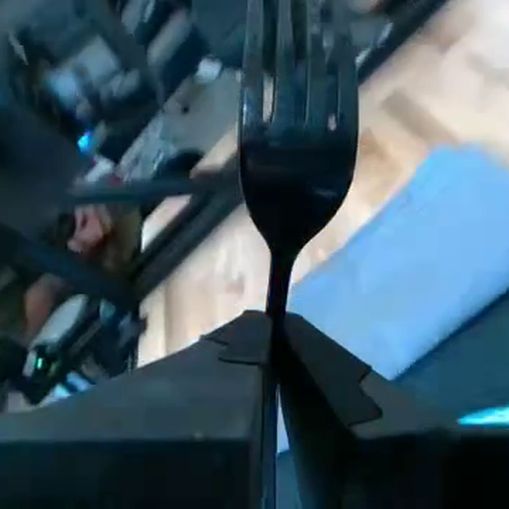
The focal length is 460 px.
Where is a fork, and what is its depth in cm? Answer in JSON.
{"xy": [299, 146], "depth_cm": 9.2}
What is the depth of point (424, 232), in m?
0.311
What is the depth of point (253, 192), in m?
0.095
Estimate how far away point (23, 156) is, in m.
0.175
